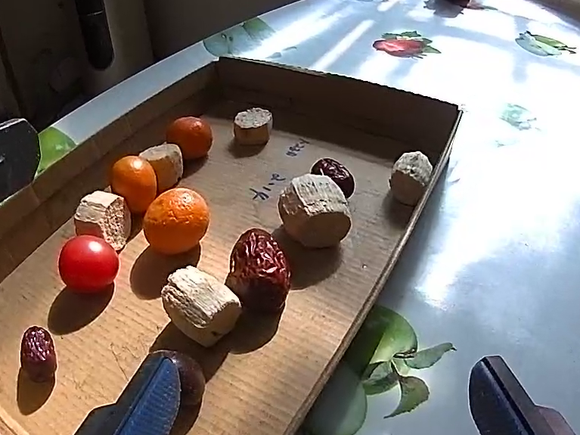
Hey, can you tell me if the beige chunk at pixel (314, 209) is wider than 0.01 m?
Yes.

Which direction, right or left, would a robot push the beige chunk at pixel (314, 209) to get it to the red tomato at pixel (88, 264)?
Left.

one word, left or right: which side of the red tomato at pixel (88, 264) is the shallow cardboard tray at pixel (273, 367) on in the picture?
Right.

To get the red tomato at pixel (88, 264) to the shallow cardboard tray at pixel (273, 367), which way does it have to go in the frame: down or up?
Down.

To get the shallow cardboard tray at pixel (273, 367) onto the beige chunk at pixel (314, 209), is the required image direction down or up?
Up.

